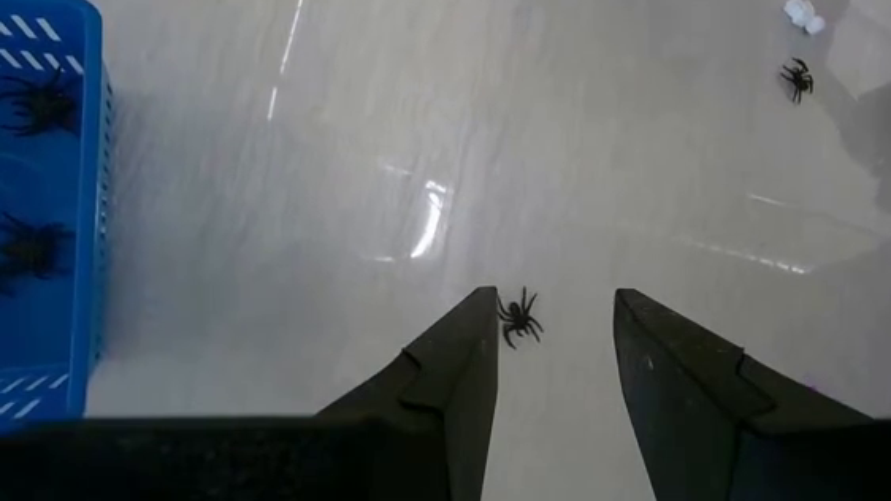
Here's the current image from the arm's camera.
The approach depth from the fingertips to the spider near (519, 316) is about 6.4 inches.
